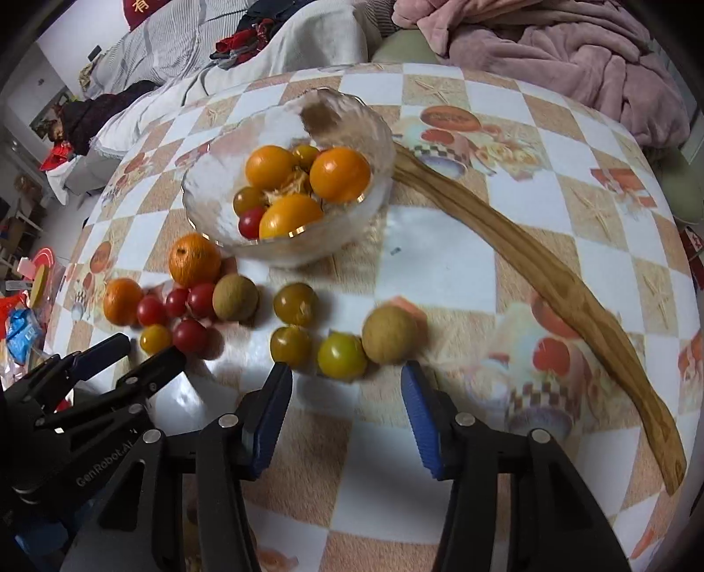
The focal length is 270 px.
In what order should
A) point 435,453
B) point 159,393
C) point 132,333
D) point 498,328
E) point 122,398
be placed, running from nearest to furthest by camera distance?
point 435,453, point 122,398, point 498,328, point 159,393, point 132,333

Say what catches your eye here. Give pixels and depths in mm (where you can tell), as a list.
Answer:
- long curved wooden stick (550, 273): 118 mm
- yellow-green tomato (342, 355): 116 mm
- tan longan (390, 335): 113 mm
- glass bowl (352, 119)

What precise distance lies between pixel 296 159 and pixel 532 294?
166 mm

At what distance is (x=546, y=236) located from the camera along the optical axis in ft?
0.444

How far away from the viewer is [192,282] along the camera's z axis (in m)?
0.147

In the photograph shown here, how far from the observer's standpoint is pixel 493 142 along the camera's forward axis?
16.7 centimetres

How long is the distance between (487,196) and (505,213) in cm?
1.7

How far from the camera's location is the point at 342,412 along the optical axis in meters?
0.124

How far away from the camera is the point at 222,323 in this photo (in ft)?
0.502

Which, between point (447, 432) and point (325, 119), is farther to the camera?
point (325, 119)

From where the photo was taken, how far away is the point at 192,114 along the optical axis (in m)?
0.271

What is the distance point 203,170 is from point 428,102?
0.660 ft

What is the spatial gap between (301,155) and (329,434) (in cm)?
16.9

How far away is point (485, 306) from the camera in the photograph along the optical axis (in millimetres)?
129

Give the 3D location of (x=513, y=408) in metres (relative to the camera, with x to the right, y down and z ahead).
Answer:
(0.084, 0.054, 0.109)

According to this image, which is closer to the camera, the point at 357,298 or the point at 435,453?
the point at 435,453

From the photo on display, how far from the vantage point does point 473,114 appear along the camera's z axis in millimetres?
179

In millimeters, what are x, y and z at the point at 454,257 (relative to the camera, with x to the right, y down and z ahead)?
(61, -24, 141)
